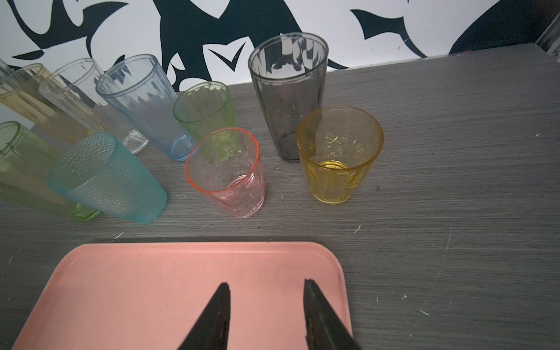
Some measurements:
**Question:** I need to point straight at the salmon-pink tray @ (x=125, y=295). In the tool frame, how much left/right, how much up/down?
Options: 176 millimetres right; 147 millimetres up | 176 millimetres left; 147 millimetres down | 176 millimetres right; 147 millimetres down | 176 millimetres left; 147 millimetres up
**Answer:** 176 millimetres left; 147 millimetres down

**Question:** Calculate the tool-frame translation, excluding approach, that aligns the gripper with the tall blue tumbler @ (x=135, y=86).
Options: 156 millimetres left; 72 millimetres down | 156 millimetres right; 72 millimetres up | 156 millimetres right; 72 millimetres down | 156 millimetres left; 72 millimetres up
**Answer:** 156 millimetres left; 72 millimetres up

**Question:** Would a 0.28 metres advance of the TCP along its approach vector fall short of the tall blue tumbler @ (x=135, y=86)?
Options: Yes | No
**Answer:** No

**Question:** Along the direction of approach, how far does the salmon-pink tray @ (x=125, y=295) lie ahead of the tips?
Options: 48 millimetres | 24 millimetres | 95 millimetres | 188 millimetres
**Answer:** 95 millimetres

